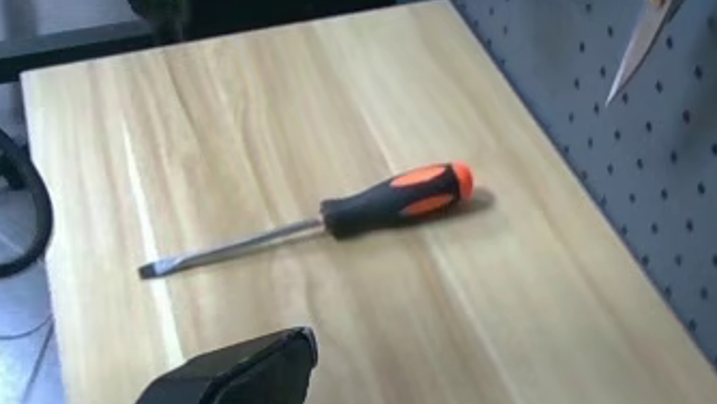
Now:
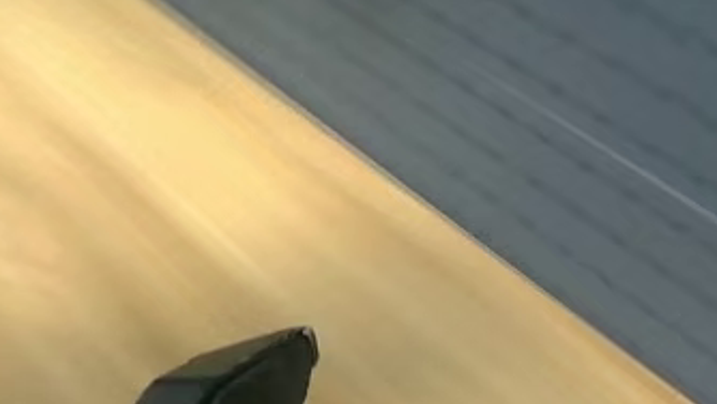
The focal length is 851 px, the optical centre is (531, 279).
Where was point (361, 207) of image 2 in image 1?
[668, 357]
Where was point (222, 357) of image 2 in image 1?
on the gripper
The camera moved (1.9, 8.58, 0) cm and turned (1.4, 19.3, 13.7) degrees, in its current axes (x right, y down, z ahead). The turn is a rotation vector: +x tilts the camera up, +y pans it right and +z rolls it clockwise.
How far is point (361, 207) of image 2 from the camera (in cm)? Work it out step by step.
Match in image 1: (668, 357)
Lens distortion: small
With the camera's turn undone = (668, 357) rotated by (-1.4, -19.3, -13.7) degrees = (399, 378)
Shift in y = 378 - 207 = 171 px
Pixels from centre = 378 - 279 = 99 px
Depth = (focal length × move down - pixels from centre × move ahead) / shift = (851 × 8.58 - 99 × 0) / 171 = (7301.58 - 0) / 171 = 7301.58 / 171 = 42.7 cm
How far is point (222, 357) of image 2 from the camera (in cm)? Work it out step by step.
Match in image 1: it moves with the camera, so can't triangulate
Estimated depth ≈ 8.8 cm
